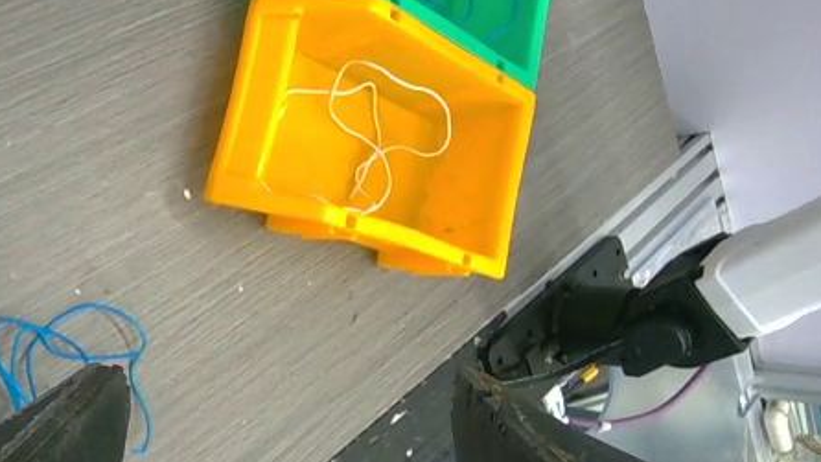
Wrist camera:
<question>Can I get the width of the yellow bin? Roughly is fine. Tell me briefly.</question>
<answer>124 millimeters wide.</answer>
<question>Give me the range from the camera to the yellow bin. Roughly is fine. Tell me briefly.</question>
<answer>About 490 millimeters from the camera.</answer>
